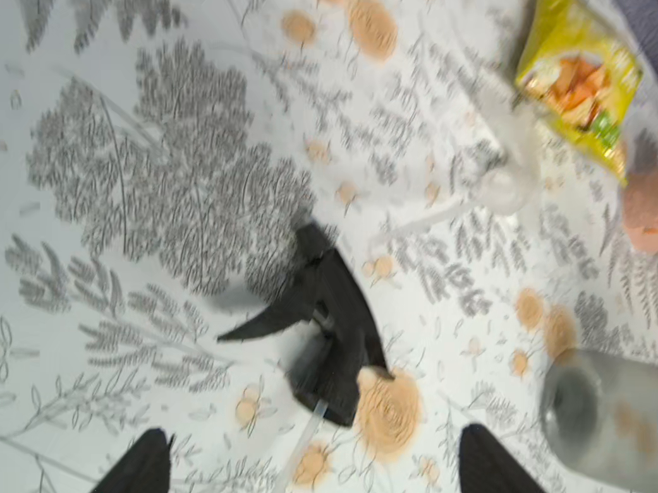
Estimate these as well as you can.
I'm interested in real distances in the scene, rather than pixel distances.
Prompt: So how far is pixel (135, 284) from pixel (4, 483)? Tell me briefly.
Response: The distance from pixel (135, 284) to pixel (4, 483) is 7.9 cm.

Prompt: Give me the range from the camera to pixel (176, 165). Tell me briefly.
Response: The z-distance from the camera to pixel (176, 165) is 19.5 cm.

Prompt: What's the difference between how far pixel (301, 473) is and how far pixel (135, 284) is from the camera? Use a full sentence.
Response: Along the optical axis, pixel (301, 473) is offset behind pixel (135, 284) by 3.9 cm.

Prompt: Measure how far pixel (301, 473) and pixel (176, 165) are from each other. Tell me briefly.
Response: The distance separating pixel (301, 473) and pixel (176, 165) is roughly 15.6 cm.

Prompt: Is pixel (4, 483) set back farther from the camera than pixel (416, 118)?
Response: no

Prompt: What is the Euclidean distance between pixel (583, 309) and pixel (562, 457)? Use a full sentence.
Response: Pixel (562, 457) lies at a distance from pixel (583, 309) of about 11.0 cm.

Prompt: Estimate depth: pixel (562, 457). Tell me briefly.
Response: Pixel (562, 457) appears at a camera distance of 31.8 cm.

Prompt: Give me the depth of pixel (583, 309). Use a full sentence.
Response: The estimated depth of pixel (583, 309) from the camera is 36.4 cm.

